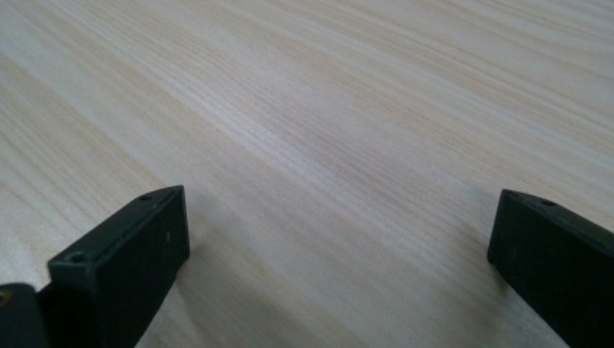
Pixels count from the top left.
Give the depth of the spot at [603, 167] relative to the camera. (in millimetres) -> 110 millimeters, roughly.
Give the depth of the spot at [461, 22] relative to the camera. (in millimetres) -> 145 millimeters, roughly.
Give the depth of the spot at [453, 208] relative to the camera. (in millimetres) -> 103 millimeters, roughly.
